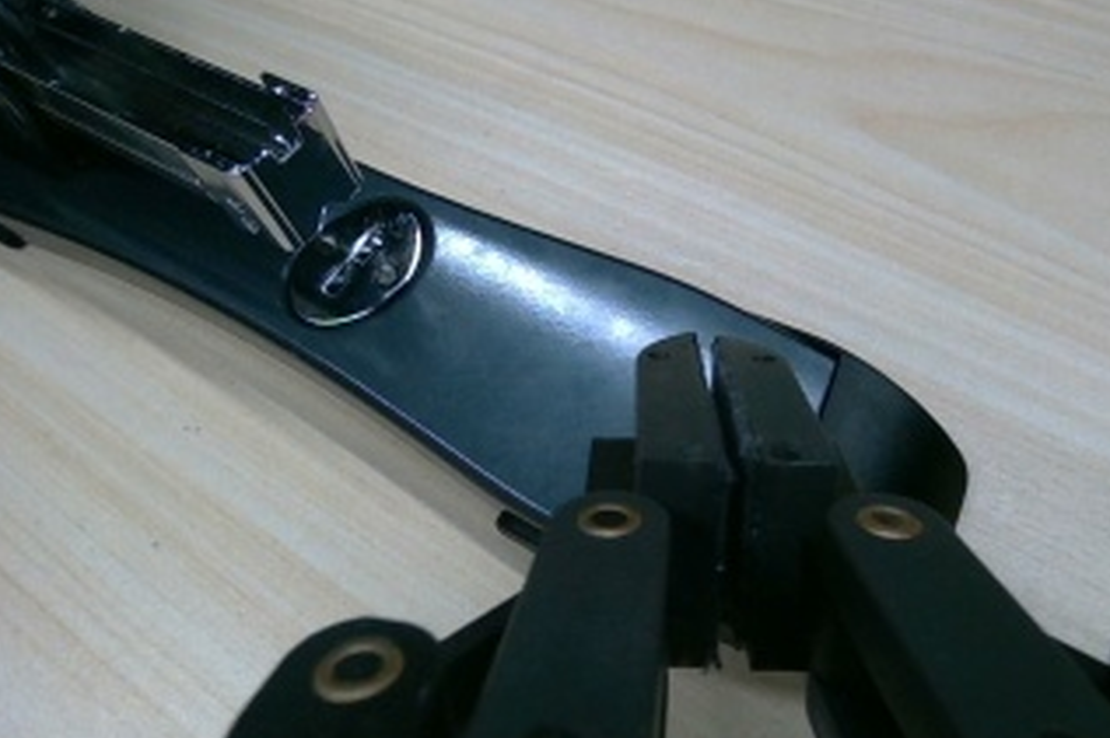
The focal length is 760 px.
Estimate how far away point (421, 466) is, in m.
0.13
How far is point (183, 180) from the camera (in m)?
0.12
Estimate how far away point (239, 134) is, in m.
0.12
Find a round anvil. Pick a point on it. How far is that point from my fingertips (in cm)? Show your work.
Where the fingertips would meet: pixel (699, 400), depth ≈ 11.2 cm
Round anvil: pixel (355, 260), depth ≈ 13.2 cm
Forward = object depth − fingertip depth = 13.2 − 11.2 = 2.0 cm
Right of the fingertips ≈ -5.8 cm
Down from the fingertips ≈ -2.3 cm
Total distance = √(forward² + right² + down²) = √(2.0² + (-5.8)² + (-2.3)²) = 6.6 cm
